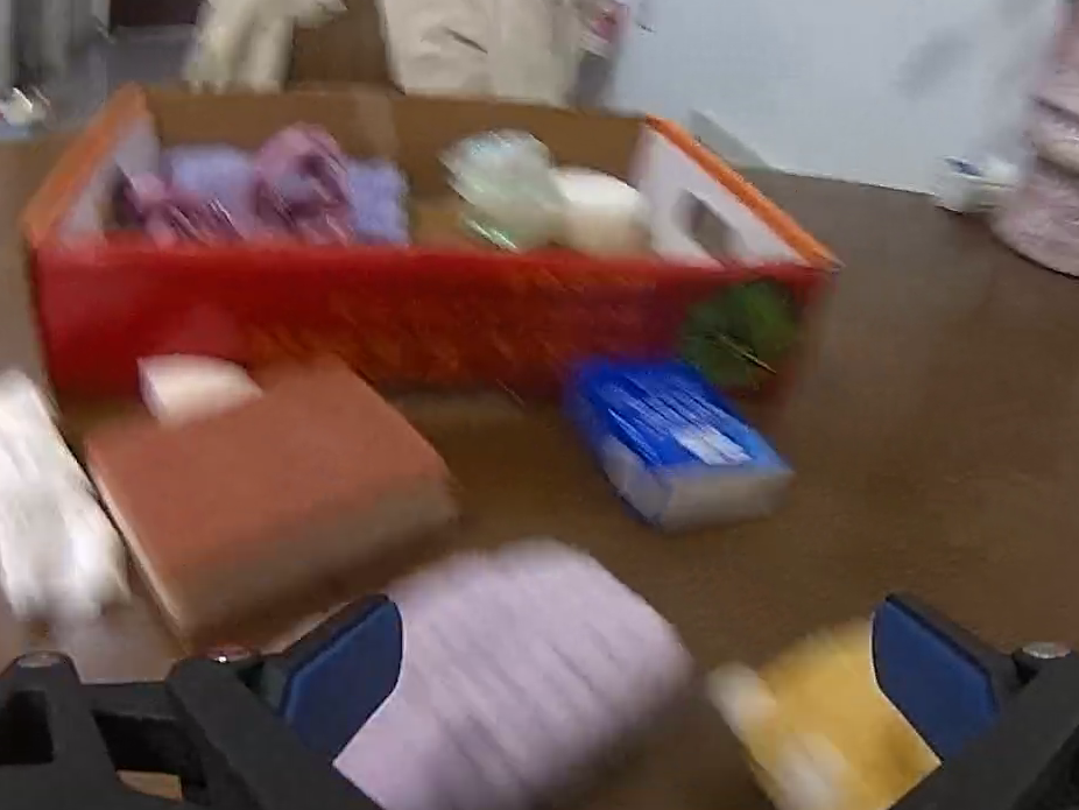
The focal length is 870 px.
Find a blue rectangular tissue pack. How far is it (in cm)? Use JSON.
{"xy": [676, 443], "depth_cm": 31.0}
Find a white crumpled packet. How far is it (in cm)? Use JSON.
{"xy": [23, 490], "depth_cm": 21.5}
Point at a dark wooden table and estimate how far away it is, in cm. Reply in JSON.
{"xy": [996, 455], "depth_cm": 40.4}
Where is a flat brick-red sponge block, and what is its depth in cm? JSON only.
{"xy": [274, 490], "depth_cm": 23.2}
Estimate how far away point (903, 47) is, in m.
1.025
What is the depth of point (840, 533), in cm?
32.6
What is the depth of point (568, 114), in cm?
51.8
